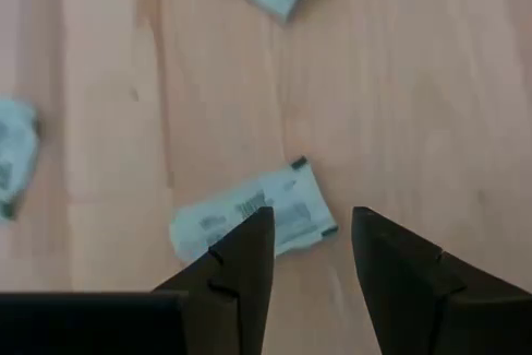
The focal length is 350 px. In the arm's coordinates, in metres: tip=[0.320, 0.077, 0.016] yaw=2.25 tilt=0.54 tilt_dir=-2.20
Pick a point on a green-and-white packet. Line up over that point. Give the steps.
Green-and-white packet: at (283, 190)
Going straight down, the gripper lands at: (315, 221)
Offset right in the picture ≈ -0.012 m
Offset up in the picture ≈ 0.012 m
Picture right, in the arm's axes = (cos(yaw), sin(yaw)) = (cos(2.25), sin(2.25)) = (-0.628, 0.778)
Picture up, in the arm's axes = (-sin(yaw), cos(yaw)) = (-0.778, -0.628)
Move = offset right × picture right + offset up × picture up = -0.012 × (-0.628, 0.778) + 0.012 × (-0.778, -0.628) = (-0.002, -0.017) m
Goal = tip + move = (0.320, 0.077) + (-0.002, -0.017) = (0.318, 0.060) m
Distance to move = √((-0.002)² + (-0.017)²) = 0.017 m
Lined up to begin with (within 0.02 m)? 0.017 < 0.02, so yes
